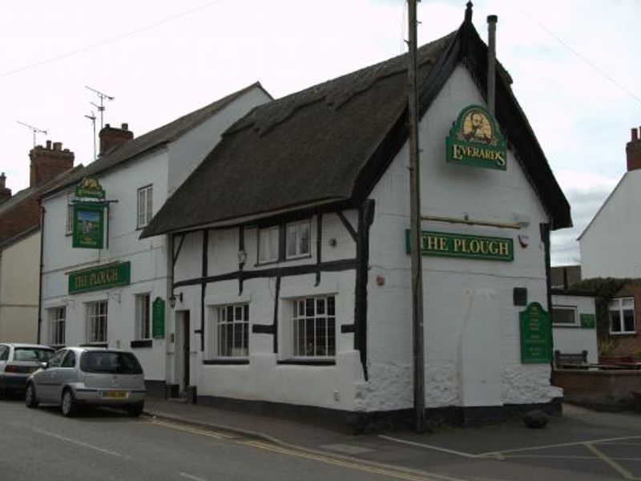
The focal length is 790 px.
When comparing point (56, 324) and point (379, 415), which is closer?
point (379, 415)

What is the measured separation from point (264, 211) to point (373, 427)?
17.0ft

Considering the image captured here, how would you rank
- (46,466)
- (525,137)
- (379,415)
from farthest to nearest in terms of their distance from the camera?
(525,137) > (379,415) > (46,466)

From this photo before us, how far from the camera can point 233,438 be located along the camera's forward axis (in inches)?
579

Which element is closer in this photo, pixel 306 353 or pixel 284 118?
pixel 306 353

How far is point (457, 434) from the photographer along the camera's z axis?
1546 cm

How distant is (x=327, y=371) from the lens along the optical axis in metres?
16.0

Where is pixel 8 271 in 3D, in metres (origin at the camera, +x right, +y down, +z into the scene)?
(-13.49, 1.33, 34.22)

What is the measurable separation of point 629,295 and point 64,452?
103ft

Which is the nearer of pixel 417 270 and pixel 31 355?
pixel 417 270

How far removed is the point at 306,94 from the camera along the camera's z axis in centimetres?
2148

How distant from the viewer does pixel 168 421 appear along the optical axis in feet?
56.1

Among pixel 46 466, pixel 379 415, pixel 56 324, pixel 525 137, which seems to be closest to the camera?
pixel 46 466

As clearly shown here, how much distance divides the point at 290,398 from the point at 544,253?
7.03 metres

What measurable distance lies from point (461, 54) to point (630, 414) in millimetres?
9406

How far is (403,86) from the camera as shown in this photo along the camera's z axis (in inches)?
682

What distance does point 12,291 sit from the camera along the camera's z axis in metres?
34.3

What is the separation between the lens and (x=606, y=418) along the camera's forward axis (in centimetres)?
1822

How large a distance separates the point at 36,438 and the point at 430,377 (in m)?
7.70

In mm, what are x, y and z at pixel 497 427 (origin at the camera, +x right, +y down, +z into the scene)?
(3725, 3926, 16609)

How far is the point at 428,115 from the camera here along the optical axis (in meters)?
17.3

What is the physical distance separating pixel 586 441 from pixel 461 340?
333 centimetres

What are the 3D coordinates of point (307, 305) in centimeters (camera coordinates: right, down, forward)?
(-29, 141, 1730)
